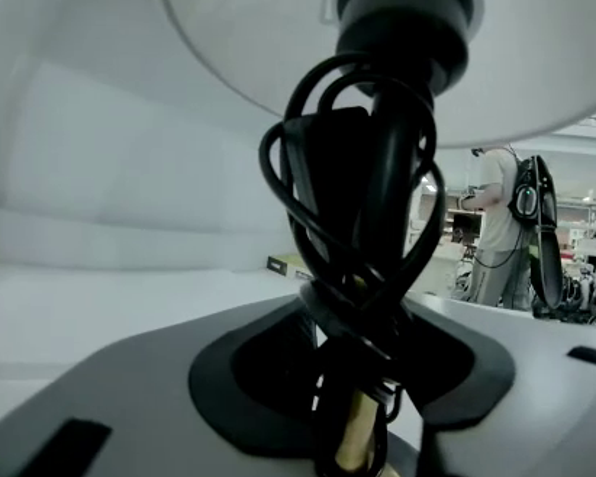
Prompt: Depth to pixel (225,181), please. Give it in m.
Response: About 0.440 m from the camera.

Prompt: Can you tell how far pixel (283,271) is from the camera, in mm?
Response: Depth: 500 mm.

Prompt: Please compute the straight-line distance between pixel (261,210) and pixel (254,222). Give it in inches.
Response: Estimated: 1.3 in.

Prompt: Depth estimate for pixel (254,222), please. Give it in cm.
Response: Roughly 51.4 cm.

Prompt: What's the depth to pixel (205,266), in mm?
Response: Estimated at 424 mm.

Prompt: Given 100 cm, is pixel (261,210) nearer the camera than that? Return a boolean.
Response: True

